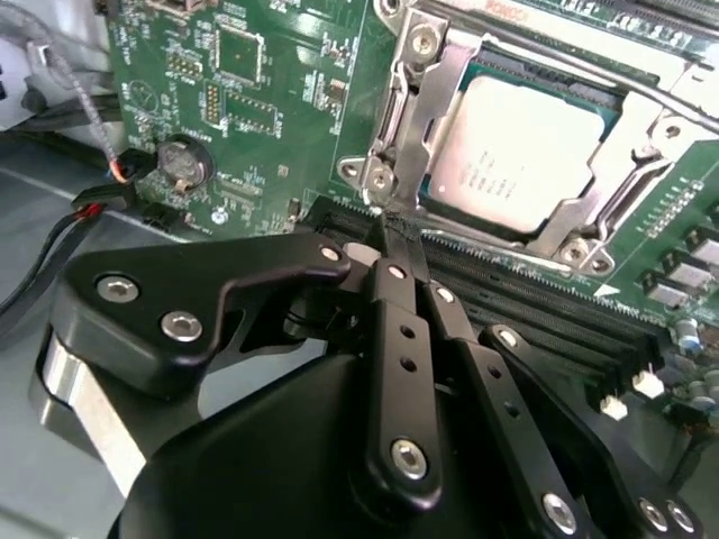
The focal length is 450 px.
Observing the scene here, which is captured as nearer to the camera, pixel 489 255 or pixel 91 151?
pixel 489 255

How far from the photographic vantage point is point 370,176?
0.153 meters

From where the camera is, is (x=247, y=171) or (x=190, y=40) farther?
(x=247, y=171)

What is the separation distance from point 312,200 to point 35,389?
0.115 m

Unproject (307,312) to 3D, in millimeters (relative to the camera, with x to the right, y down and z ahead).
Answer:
(-13, 12, 112)

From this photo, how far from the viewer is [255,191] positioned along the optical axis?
182 mm

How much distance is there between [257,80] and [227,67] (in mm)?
11

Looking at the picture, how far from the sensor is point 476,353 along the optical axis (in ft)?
0.329

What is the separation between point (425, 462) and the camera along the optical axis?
0.214 ft

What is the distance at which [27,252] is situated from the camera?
0.608 feet

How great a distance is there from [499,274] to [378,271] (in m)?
0.069

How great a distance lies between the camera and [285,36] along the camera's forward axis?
136mm

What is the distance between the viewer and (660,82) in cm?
11.2

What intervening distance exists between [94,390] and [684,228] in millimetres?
161

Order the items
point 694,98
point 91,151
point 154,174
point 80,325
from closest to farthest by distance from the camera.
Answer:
point 80,325
point 694,98
point 154,174
point 91,151

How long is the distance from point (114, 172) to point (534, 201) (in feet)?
0.503

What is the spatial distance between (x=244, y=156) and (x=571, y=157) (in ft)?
0.377

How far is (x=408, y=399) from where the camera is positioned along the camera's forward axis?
7.5 cm

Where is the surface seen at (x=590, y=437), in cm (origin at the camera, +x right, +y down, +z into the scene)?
(4.9, 3.6, 9.3)

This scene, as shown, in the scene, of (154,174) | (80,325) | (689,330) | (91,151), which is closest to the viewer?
(80,325)

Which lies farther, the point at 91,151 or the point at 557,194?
the point at 91,151

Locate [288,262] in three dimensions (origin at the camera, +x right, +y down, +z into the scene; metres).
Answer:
(-0.016, -0.001, 0.104)

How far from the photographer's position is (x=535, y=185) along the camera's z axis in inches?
5.32
